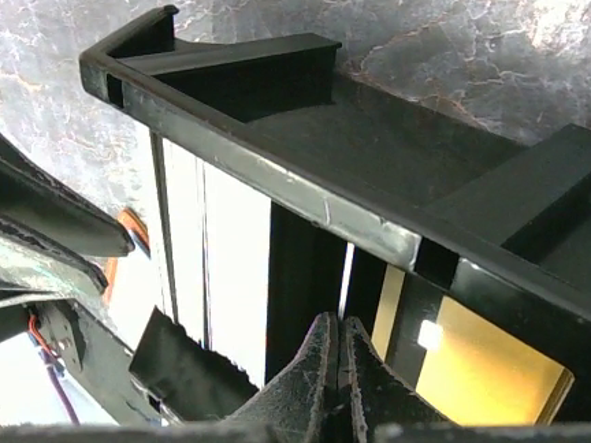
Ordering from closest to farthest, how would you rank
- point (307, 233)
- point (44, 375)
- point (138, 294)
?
point (307, 233) → point (138, 294) → point (44, 375)

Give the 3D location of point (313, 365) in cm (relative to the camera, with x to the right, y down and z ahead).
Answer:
(0.4, 2.8, 10.3)

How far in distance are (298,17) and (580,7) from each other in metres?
0.09

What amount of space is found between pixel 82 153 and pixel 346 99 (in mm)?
238

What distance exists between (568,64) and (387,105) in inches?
1.99

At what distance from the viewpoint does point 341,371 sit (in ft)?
0.33

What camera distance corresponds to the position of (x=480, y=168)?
0.415 ft

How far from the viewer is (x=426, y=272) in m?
0.08

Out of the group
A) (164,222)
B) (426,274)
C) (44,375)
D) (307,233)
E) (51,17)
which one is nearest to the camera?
(426,274)

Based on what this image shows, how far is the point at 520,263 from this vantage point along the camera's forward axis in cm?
7.4

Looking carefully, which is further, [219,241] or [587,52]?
[219,241]

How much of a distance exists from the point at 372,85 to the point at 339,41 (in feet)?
0.06

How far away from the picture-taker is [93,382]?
500 mm

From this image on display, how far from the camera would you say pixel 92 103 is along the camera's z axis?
31.6cm

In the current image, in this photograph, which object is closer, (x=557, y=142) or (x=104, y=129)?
(x=557, y=142)

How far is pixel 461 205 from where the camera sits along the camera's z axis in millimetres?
90

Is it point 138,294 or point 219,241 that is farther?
point 138,294

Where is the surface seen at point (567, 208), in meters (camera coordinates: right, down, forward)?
(0.057, -0.003, 0.108)

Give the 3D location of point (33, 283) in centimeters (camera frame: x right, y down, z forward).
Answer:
(-8.9, 2.2, 19.0)

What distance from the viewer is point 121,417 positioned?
19.08 inches

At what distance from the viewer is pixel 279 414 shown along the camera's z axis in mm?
80

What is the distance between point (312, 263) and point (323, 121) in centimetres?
4.1

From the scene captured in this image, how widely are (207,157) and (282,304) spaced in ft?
0.19
